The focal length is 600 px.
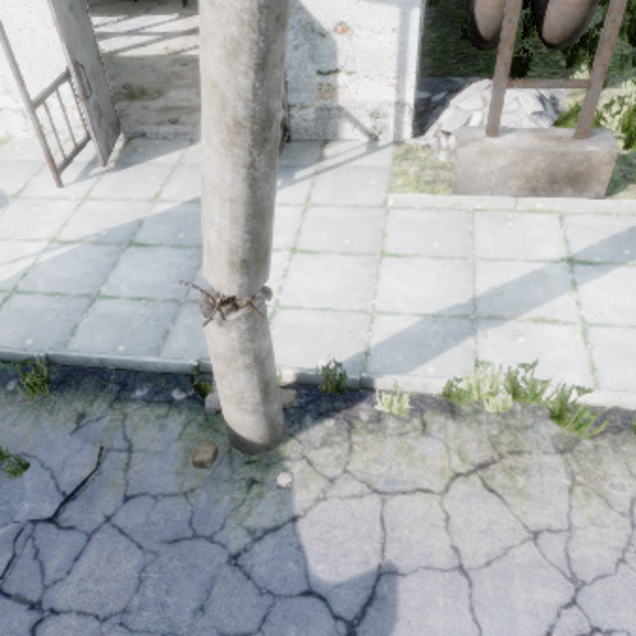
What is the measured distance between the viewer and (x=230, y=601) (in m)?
3.85

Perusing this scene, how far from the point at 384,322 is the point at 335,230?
1.76 meters

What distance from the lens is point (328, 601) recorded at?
3.83 metres

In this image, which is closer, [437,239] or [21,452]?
[21,452]

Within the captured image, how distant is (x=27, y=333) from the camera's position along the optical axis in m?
6.16

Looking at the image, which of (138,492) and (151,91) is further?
(151,91)

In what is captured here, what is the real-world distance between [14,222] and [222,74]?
5998 millimetres

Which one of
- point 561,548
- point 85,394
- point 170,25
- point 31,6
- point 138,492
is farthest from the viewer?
point 170,25

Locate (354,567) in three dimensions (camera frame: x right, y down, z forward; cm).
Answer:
(25, 176, 401)

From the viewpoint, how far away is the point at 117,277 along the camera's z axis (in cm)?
685

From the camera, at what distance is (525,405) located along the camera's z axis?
4.98 meters

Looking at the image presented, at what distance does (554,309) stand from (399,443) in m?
2.31

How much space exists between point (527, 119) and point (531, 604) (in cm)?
673

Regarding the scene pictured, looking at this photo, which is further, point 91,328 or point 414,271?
point 414,271

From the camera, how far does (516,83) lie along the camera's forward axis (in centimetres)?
719

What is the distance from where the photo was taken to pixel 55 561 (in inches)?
162

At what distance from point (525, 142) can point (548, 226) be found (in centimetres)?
104

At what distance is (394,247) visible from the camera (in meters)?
7.03

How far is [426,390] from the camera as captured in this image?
5241 millimetres

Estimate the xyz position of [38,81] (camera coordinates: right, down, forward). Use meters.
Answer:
(-4.09, -3.34, 9.30)

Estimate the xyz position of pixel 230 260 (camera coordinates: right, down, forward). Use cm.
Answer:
(-52, -31, 361)

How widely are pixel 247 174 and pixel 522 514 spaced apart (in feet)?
9.98

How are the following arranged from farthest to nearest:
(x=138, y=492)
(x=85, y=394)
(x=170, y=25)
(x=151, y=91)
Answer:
1. (x=170, y=25)
2. (x=151, y=91)
3. (x=85, y=394)
4. (x=138, y=492)
